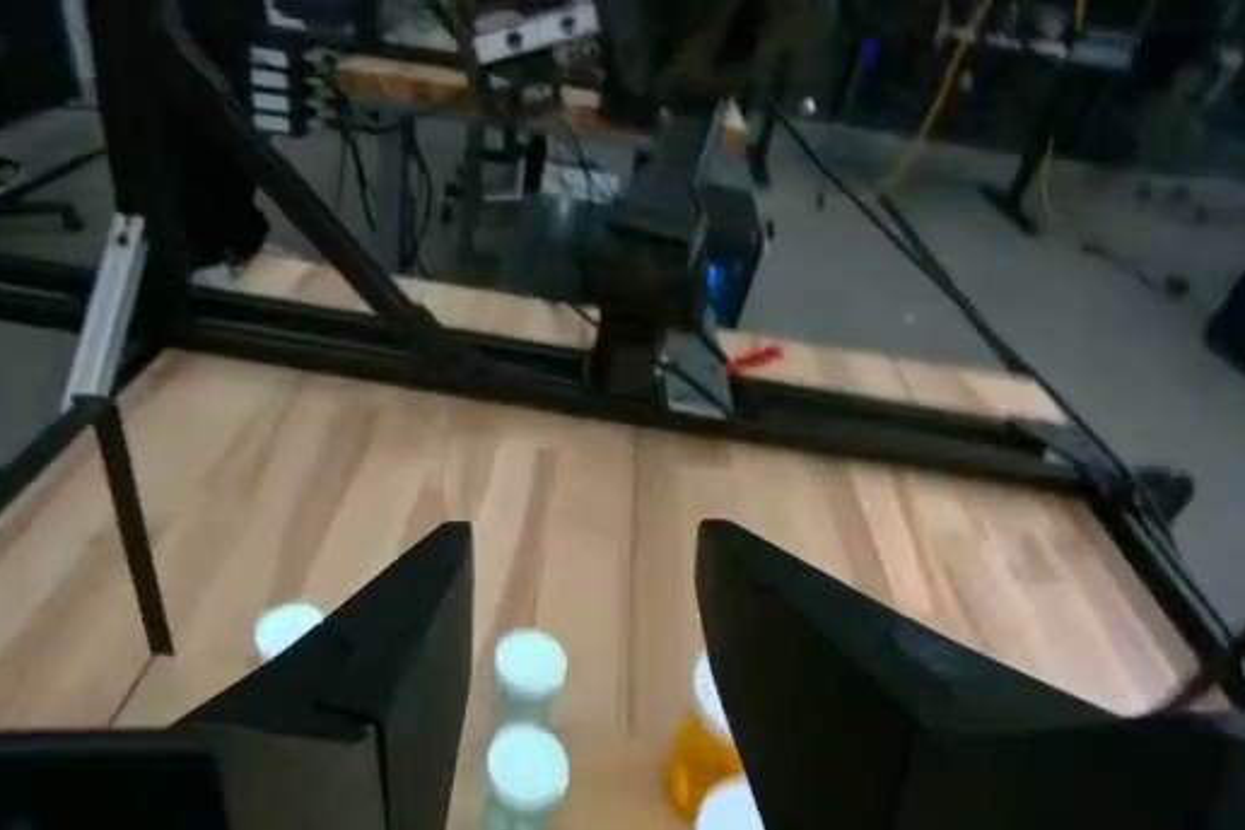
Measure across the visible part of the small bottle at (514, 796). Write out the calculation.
True size ~ 2.2 cm
Edges: (489, 794), (558, 801)
Apparent size = sqrt((558 - 489)**2 + (801 - 794)**2) = 69 px
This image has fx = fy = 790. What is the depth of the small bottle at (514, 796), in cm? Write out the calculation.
Depth = focal length * true size / apparent size = 790 * 2.2 / 69 = 25.2 cm
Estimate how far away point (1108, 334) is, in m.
2.85
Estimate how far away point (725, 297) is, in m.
1.92
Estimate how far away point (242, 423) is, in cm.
55.0
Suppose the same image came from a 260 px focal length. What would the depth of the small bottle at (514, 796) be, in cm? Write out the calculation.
Depth = focal length * true size / apparent size = 260 * 2.2 / 69 = 8.3 cm
